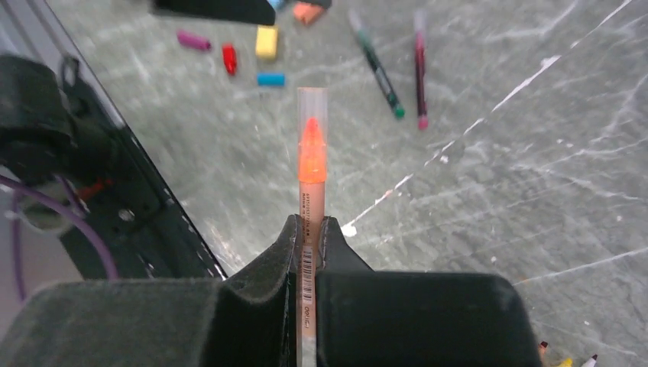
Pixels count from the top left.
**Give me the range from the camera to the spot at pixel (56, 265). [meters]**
In camera coordinates, the spot at pixel (56, 265) has a depth of 0.355 meters.

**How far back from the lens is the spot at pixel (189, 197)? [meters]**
The depth of the spot at pixel (189, 197) is 0.364 meters.

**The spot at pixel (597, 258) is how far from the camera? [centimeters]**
From where the picture was taken, the spot at pixel (597, 258) is about 32.0 centimeters away.

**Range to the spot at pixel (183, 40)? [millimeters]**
The z-distance from the camera to the spot at pixel (183, 40) is 395 millimeters.

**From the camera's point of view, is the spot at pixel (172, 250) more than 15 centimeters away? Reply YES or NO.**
YES

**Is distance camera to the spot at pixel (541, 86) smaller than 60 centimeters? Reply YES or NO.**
YES

